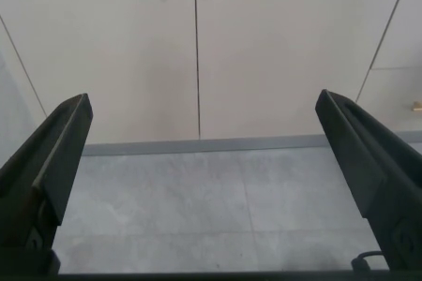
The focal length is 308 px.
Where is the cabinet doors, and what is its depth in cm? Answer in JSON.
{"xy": [118, 38], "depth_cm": 61.6}
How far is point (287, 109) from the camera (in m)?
0.751
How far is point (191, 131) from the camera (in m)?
0.801
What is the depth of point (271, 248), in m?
0.734
